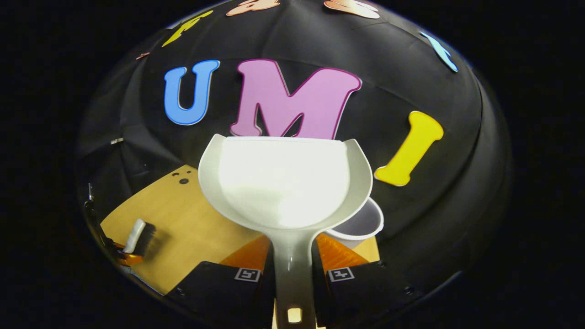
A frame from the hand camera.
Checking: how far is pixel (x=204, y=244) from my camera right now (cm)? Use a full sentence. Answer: The range from the camera to pixel (x=204, y=244) is 33.2 cm.
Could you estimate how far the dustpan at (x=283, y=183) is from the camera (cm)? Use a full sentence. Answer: The distance from the camera to the dustpan at (x=283, y=183) comes out to 17.0 cm.
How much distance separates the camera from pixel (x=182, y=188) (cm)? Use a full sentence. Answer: Along the camera's viewing axis, pixel (x=182, y=188) is 50.8 cm out.
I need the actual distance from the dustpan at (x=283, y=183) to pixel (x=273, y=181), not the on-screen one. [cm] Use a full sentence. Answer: A straight line from the dustpan at (x=283, y=183) to pixel (x=273, y=181) would be 1.3 cm long.
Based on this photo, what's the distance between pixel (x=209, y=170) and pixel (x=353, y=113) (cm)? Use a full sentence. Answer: As the crow flies, pixel (x=209, y=170) to pixel (x=353, y=113) is 29.4 cm.
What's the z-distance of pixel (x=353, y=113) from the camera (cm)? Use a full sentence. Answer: Measured from the camera, pixel (x=353, y=113) is 27.6 cm away.
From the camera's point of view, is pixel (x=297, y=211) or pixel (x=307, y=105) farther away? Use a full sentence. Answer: Ranking pixel (x=307, y=105) and pixel (x=297, y=211) by depth, the farther comes out as pixel (x=307, y=105).
